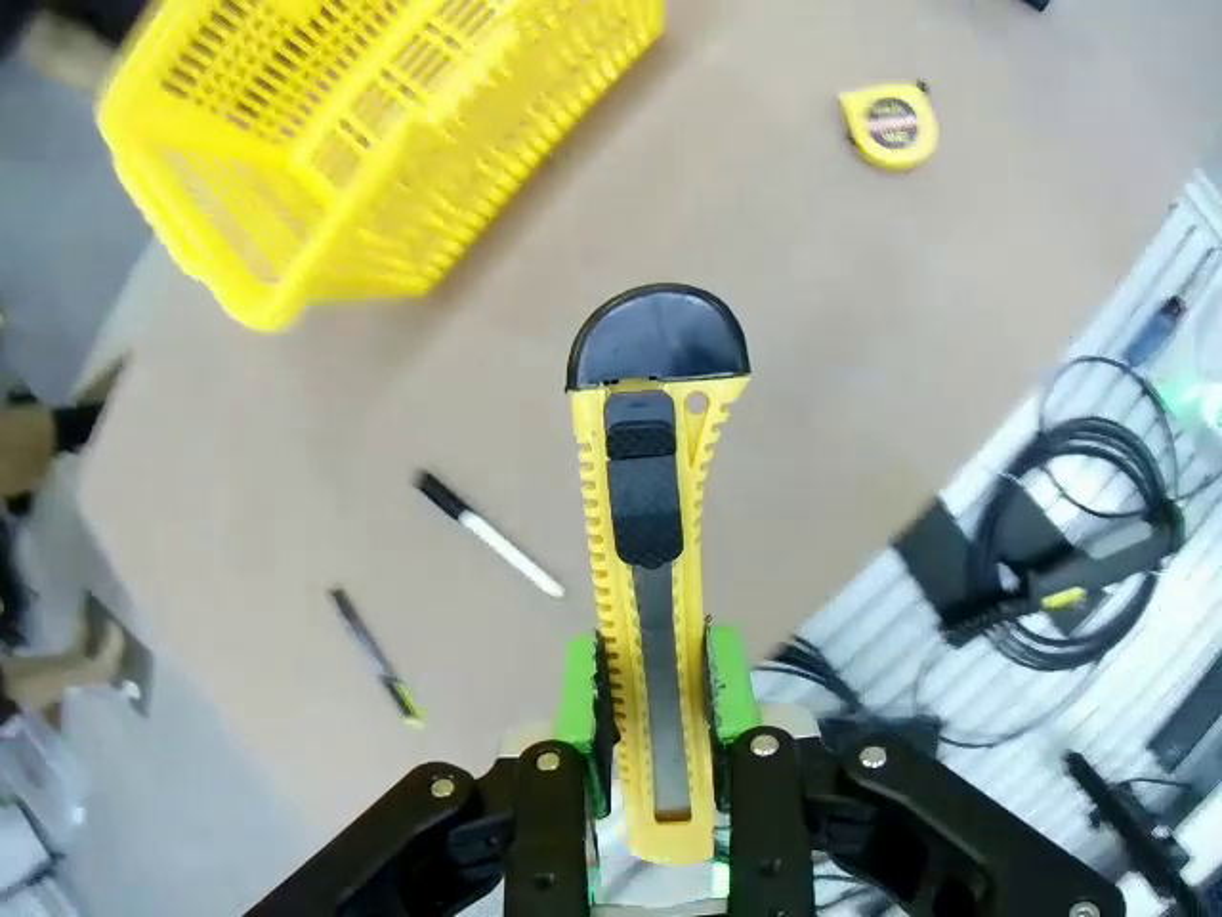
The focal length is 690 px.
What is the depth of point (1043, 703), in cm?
55.6
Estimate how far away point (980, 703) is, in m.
0.571
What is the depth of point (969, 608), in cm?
55.1
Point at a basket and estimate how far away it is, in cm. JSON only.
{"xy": [316, 151], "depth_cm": 50.5}
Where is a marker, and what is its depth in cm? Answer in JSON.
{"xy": [447, 501], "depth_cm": 50.4}
